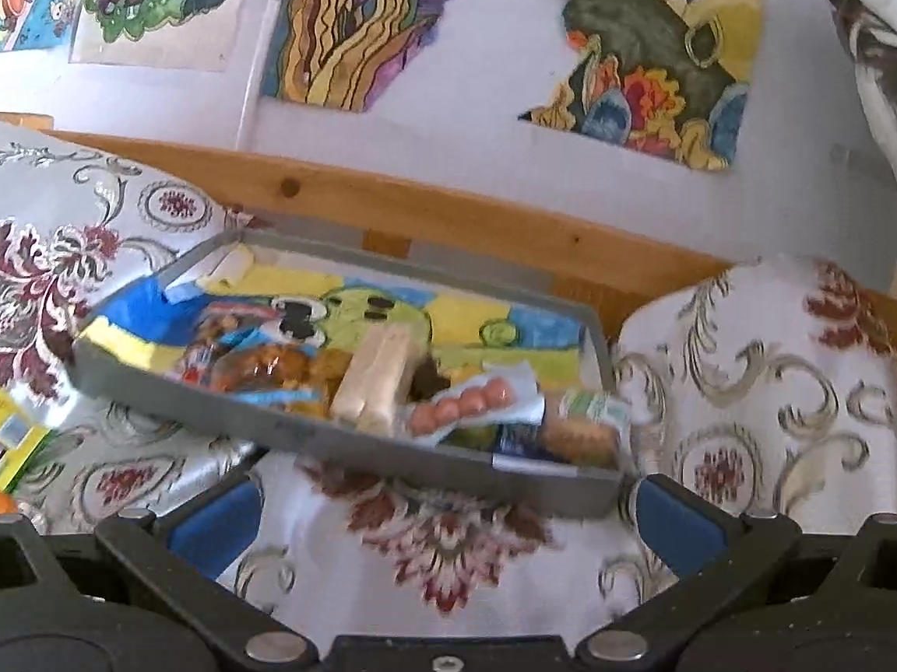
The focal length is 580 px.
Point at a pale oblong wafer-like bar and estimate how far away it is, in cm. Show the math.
Location: (376, 379)
Edge pixels: (348, 366), (411, 383)
Apparent span = √((411 - 348)² + (383 - 366)²) = 65 px
Actual span ≈ 4.1 cm
Depth = focal length × actual span / apparent span = 580 × 4.1 / 65 = 36.6 cm
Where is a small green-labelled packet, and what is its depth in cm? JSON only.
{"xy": [586, 418], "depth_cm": 31.1}
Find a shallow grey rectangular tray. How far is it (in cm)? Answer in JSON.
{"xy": [364, 438], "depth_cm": 30.6}
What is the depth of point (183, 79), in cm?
59.6
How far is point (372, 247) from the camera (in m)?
0.56
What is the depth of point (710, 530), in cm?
9.7
